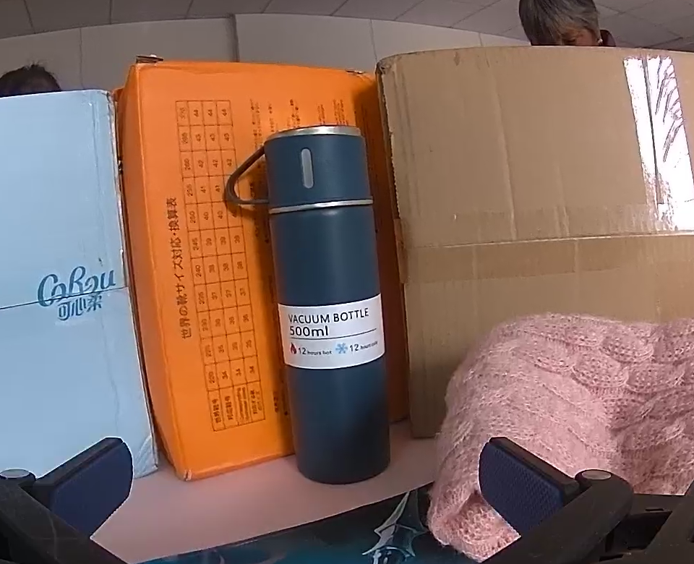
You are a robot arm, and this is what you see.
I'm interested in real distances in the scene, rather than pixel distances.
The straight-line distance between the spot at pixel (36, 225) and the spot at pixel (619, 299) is 38.4 cm.
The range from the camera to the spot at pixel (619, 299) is 34.0 cm.
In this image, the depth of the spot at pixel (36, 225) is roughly 29.3 cm.
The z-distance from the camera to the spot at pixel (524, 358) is 23.2 cm.
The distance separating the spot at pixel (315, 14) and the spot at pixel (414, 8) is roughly 78.2 cm.
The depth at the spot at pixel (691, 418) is 17.8 cm.
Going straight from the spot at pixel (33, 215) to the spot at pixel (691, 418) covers 36.2 cm.
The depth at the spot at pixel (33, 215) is 29.1 cm.
